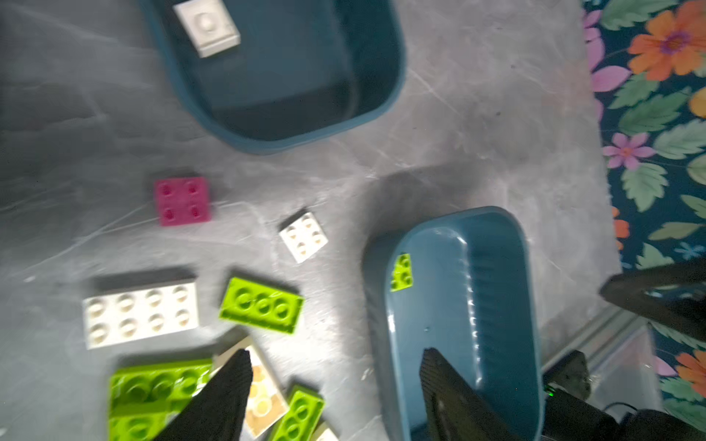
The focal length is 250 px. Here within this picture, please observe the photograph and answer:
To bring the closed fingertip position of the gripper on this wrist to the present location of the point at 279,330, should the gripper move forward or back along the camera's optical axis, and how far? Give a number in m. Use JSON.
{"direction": "forward", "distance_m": 0.116}

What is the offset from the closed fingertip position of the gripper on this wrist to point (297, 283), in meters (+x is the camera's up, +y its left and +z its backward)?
(-0.002, 0.039, -0.133)

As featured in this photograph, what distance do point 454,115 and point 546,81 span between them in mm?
186

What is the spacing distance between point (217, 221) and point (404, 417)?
202 mm

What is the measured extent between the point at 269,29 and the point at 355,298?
243 mm

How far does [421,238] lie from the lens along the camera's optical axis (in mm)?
270

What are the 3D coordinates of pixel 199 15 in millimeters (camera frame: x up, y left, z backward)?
(144, 106, -184)

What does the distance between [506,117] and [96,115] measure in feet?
1.389

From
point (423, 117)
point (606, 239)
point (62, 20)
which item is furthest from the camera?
point (606, 239)

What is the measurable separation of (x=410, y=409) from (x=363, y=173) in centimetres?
24.1

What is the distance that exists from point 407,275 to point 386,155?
11.8 cm

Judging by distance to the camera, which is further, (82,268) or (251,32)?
(251,32)

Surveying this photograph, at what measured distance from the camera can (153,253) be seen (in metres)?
0.189

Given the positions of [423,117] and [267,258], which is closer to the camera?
[267,258]

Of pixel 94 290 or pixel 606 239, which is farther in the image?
pixel 606 239

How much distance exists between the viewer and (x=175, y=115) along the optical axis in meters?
0.192

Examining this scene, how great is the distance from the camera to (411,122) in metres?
0.270

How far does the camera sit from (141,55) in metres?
0.184

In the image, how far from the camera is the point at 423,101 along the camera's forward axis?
276 millimetres

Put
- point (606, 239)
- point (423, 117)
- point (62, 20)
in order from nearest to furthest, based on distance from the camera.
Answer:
point (62, 20) < point (423, 117) < point (606, 239)

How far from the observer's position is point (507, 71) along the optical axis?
1.061 ft

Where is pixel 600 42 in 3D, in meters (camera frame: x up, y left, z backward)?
(0.272, -0.420, -0.397)

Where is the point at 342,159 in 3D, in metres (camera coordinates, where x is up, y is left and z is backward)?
(0.057, -0.002, -0.241)

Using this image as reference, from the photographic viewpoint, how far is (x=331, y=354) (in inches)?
9.39

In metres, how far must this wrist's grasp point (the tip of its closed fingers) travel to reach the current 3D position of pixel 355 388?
0.187

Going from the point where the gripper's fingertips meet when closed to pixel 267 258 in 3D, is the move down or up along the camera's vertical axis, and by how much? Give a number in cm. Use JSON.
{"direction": "up", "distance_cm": 2.1}

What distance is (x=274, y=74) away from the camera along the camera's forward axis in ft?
0.706
